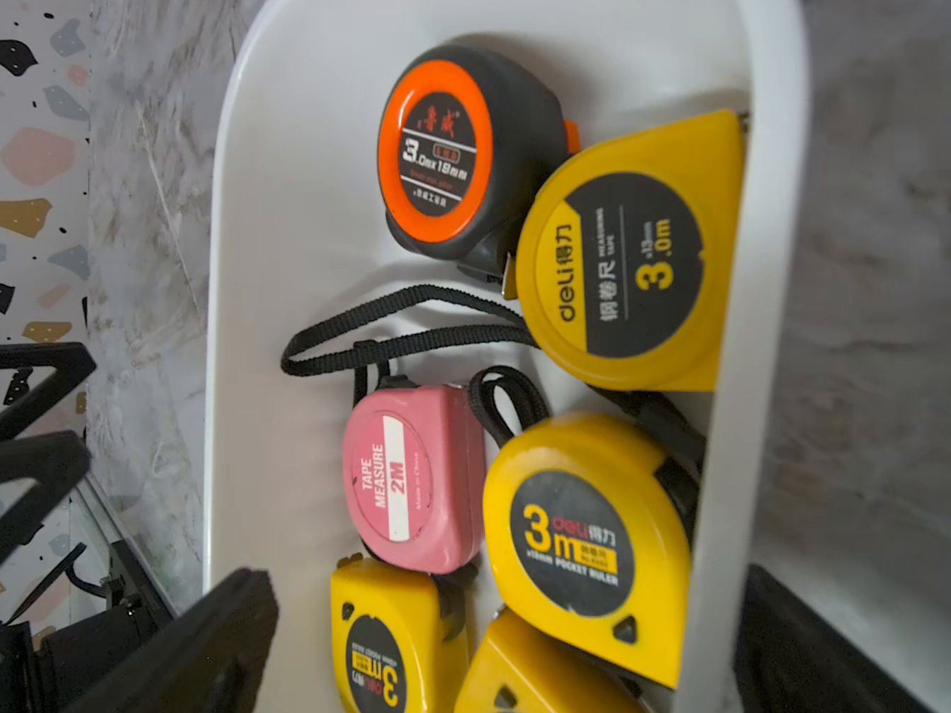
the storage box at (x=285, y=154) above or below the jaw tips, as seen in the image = above
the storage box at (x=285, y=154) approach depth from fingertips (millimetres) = 108
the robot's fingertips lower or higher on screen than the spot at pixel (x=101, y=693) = higher
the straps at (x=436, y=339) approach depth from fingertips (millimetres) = 76
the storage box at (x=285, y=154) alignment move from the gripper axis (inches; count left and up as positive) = [3.0, 2.4]
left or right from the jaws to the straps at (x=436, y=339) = left
